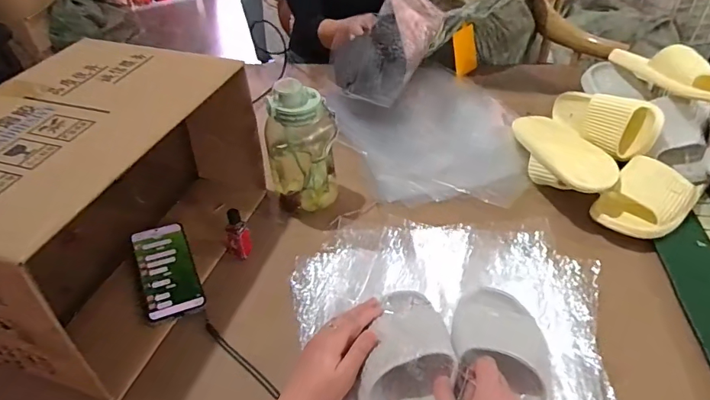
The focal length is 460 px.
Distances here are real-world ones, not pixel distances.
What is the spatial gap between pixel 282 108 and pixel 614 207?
20.82 inches

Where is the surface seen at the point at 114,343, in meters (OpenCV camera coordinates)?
(-0.300, 0.179, 0.575)

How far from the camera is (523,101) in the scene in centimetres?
104.1

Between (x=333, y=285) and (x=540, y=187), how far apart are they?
1.314 ft

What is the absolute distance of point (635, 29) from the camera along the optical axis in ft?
7.523

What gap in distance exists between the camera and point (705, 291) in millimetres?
630

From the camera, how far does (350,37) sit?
965 mm

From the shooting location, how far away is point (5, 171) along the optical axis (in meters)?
0.467

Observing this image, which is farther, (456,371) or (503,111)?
(503,111)

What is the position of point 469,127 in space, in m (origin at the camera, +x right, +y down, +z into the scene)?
(0.226, -0.144, 0.908)

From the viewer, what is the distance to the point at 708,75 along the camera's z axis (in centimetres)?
76.9

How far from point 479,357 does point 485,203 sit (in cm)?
32.1

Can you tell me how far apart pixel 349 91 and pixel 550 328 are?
0.550 meters

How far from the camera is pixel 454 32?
104.8 cm

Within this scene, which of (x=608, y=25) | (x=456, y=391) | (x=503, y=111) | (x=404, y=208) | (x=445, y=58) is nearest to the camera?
(x=456, y=391)

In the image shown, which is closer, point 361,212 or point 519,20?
point 361,212

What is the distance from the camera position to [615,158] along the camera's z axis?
0.773m

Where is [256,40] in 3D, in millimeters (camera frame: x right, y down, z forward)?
(-338, -552, 1592)

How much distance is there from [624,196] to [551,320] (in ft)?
0.865

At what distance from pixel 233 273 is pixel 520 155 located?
0.537 m

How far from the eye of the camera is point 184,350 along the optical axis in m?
0.616

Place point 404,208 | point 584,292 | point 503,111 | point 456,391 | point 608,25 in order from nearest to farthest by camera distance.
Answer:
point 456,391 → point 584,292 → point 404,208 → point 503,111 → point 608,25

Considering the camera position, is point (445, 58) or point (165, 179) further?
point (445, 58)
